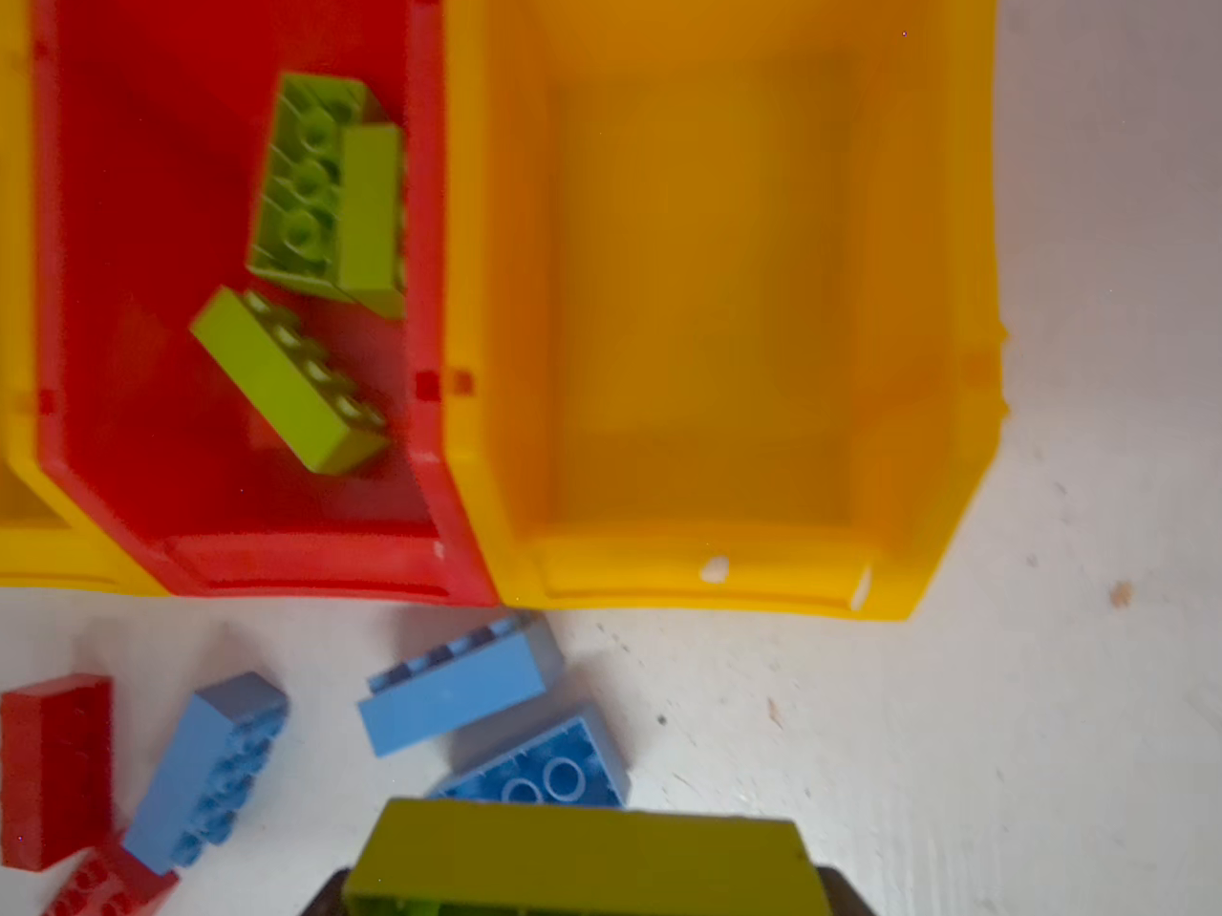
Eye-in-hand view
Work out how long the red lego at <55, 714> is. Round it. 3 inches
How far does the camera sit from the yellow bin at <724, 388>? Round it. 8 inches
